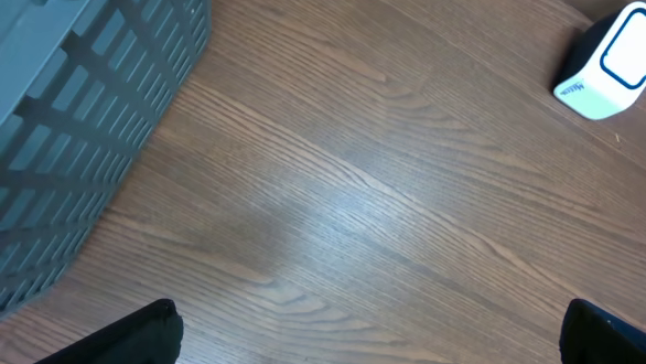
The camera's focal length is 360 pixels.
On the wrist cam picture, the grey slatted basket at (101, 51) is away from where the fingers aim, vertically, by 0.057 m up.
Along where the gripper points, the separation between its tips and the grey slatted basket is 0.136 m.
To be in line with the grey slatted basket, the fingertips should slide 0.137 m to the left.
